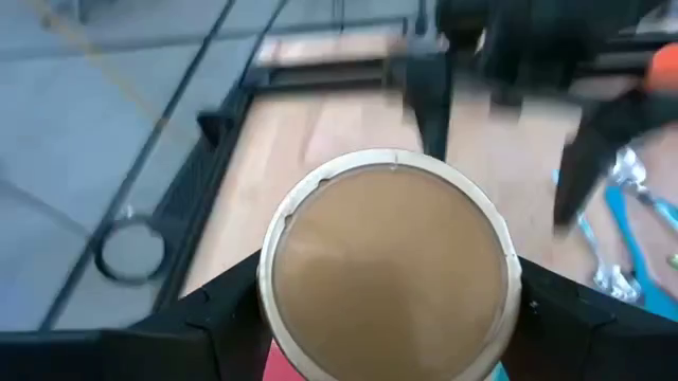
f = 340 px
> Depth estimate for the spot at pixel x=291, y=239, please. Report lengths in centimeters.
8.2 cm from the camera.
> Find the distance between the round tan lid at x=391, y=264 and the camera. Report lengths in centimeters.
7.9 cm.
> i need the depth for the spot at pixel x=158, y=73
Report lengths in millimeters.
2318 mm, roughly.
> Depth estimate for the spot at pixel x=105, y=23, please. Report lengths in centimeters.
The spot at pixel x=105, y=23 sits about 285.2 cm away.
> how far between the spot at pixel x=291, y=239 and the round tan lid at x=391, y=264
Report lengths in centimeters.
I get 2.4 cm.
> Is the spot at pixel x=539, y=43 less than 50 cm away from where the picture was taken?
Yes.
